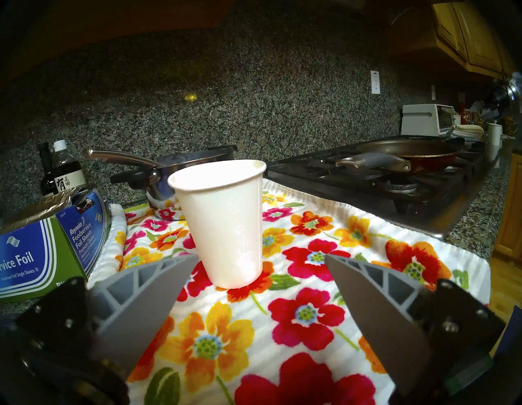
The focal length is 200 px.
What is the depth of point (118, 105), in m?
0.458
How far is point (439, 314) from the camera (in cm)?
4.7
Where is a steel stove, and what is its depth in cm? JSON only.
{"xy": [428, 203], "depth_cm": 23.2}
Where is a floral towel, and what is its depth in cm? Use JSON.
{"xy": [280, 339], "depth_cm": 12.9}
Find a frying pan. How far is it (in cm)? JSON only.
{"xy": [399, 158], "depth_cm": 29.1}
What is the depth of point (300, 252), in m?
0.223
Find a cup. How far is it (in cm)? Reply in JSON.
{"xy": [220, 194], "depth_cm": 13.7}
